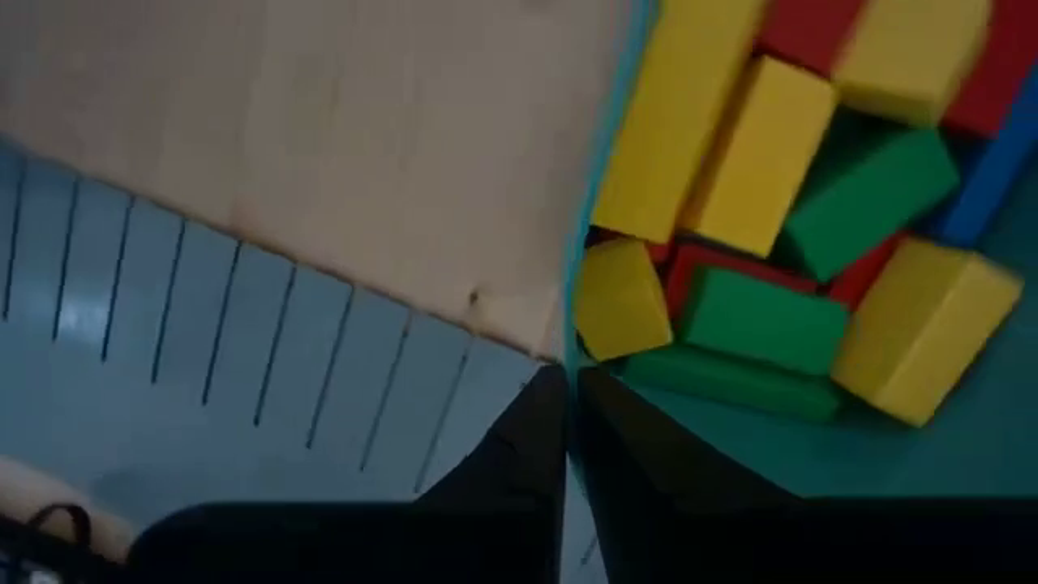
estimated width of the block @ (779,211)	36 millimeters.
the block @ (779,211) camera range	198 millimeters.
